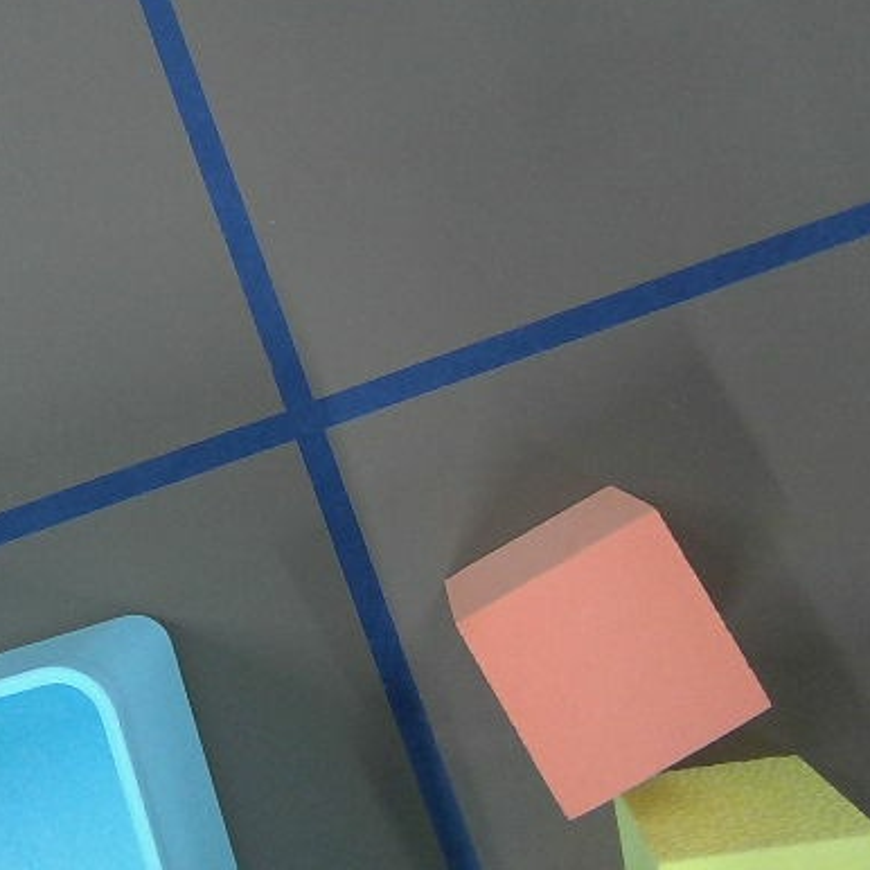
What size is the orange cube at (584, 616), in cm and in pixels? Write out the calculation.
True size ~ 7.7 cm
Endpoints: (534, 530), (671, 763)
Size in the image = sqrt((671 - 534)**2 + (763 - 530)**2) = 270 px
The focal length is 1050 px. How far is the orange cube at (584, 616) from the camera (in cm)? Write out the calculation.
Depth = focal length * true size / size in the image = 1050 * 7.7 / 270 = 29.9 cm
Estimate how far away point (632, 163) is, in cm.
34.8
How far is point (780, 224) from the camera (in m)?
0.34
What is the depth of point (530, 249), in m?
0.35
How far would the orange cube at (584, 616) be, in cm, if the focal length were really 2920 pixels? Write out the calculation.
Depth = focal length * true size / size in the image = 2920 * 7.7 / 270 = 83.3 cm
